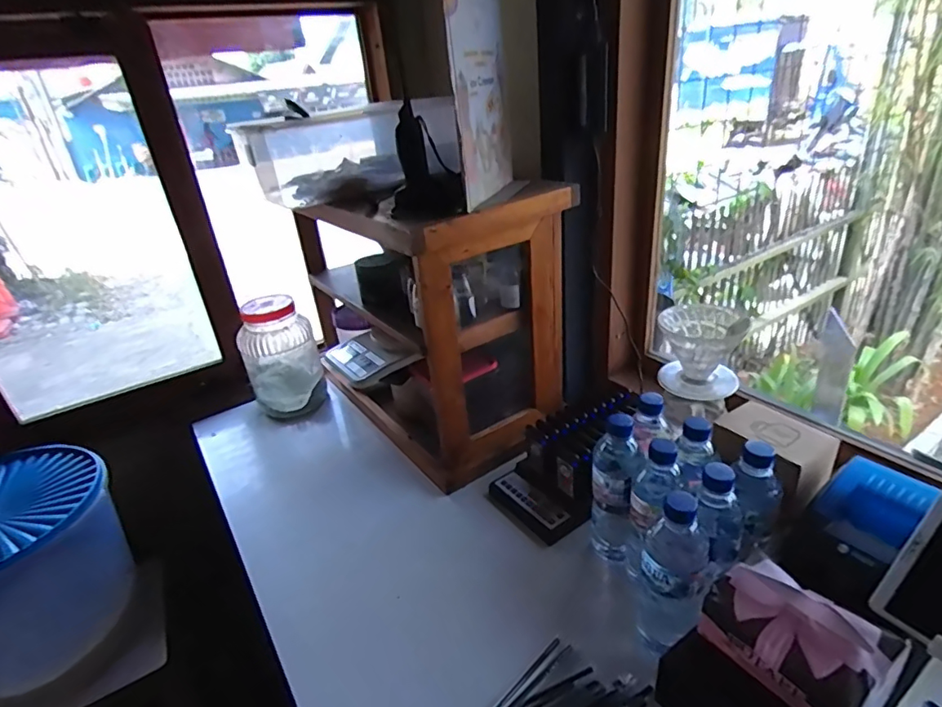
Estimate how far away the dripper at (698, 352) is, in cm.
72.6
